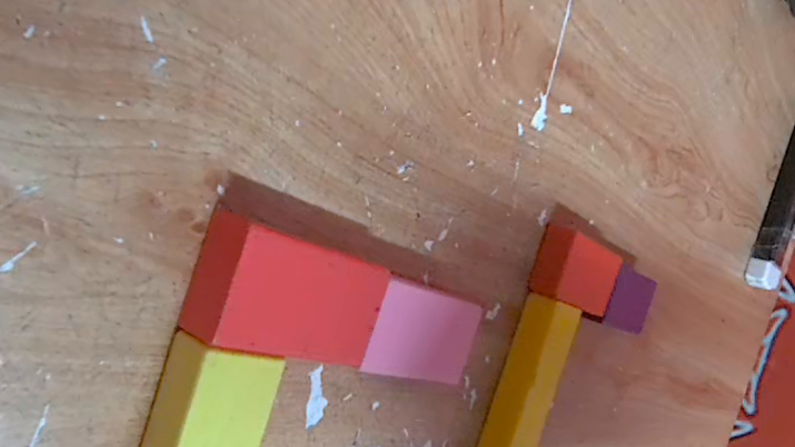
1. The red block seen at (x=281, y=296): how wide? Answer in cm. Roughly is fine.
3 cm.
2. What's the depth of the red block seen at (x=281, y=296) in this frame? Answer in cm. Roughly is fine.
19 cm.
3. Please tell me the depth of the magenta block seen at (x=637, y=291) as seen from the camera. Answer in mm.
384 mm.
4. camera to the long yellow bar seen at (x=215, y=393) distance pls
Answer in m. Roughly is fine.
0.19 m.
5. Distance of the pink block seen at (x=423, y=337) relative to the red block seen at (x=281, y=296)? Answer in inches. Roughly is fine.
3 in.
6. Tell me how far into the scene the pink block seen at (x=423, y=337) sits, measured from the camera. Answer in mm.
247 mm.
